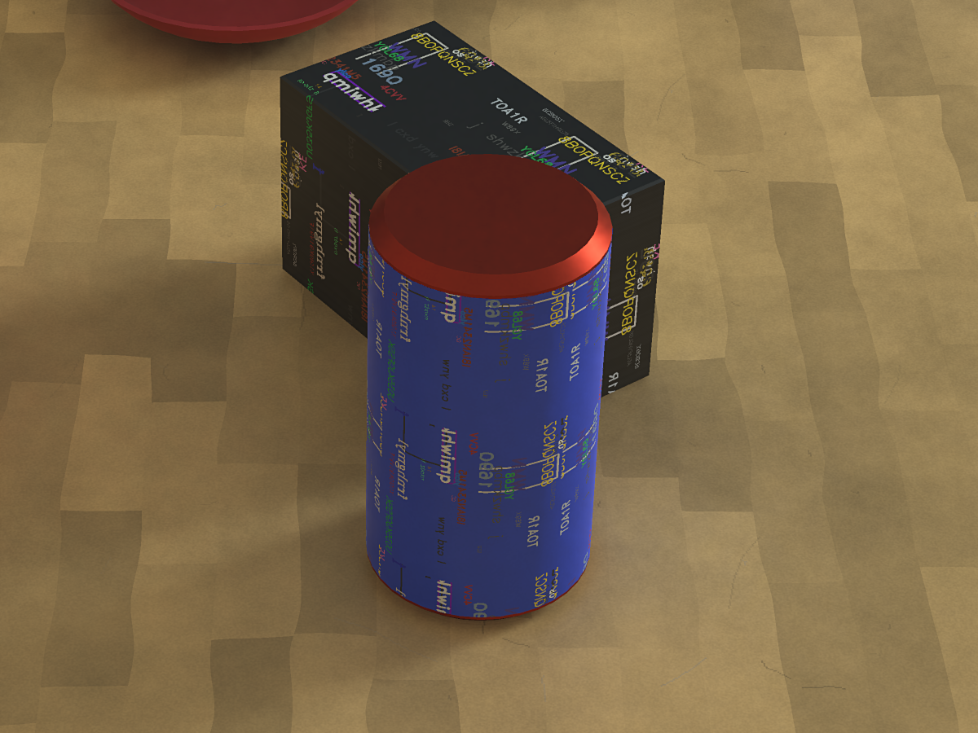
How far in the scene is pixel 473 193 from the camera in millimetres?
783

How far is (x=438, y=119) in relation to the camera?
2.947ft

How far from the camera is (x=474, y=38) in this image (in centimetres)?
108.7

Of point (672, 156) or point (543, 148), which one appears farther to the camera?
point (672, 156)

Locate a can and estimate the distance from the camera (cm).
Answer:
[484, 384], 77.0 cm

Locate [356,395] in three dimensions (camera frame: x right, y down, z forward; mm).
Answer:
(-42, 9, 909)

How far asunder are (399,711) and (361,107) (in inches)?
8.15

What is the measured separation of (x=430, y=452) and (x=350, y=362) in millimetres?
140

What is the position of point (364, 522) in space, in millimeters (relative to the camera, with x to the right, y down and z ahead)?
(-37, 47, 860)

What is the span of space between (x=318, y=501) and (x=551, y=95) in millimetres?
247

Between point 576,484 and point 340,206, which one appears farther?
point 340,206

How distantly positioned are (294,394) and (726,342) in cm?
14.3

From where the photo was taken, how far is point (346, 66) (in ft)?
3.024

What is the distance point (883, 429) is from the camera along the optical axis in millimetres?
904

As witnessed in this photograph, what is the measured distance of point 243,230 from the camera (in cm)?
98.1

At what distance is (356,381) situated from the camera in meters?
0.915

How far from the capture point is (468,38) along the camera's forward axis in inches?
42.79

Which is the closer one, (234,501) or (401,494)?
(401,494)
